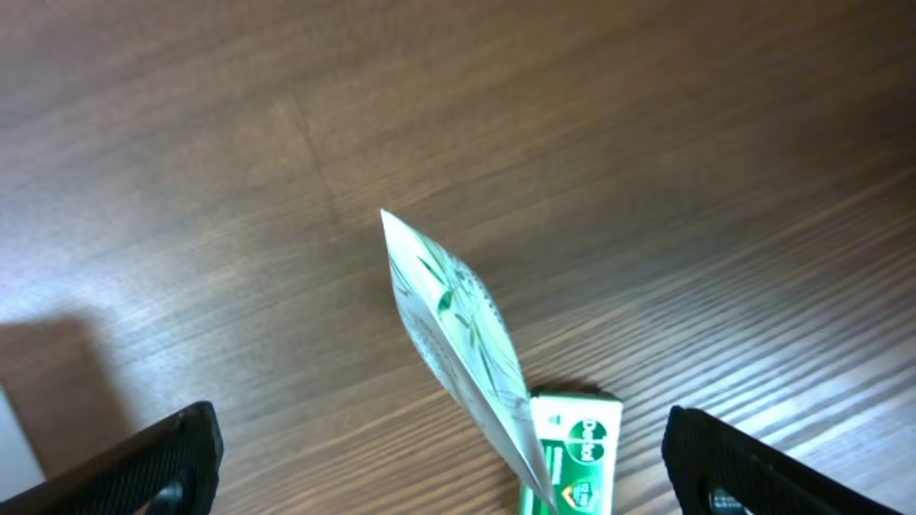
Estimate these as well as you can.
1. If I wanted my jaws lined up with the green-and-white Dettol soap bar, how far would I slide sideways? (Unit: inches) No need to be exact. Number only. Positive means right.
3
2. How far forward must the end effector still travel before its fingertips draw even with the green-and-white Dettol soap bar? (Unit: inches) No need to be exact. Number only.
6
